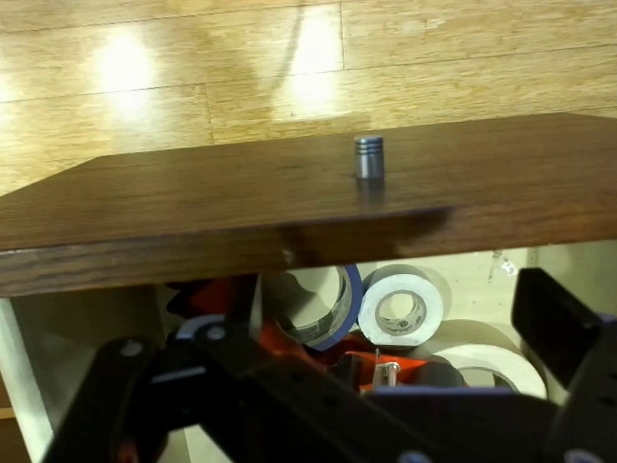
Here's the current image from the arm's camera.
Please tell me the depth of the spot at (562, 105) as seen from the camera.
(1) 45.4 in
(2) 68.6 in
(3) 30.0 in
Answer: 1
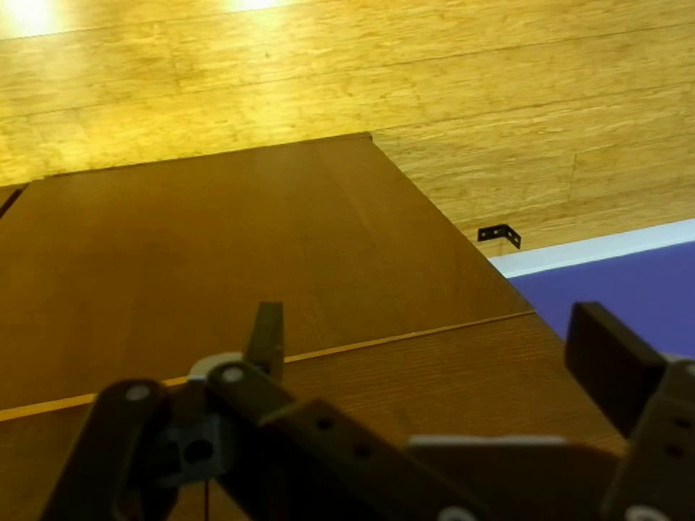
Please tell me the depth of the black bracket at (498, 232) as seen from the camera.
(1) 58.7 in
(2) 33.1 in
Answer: 1
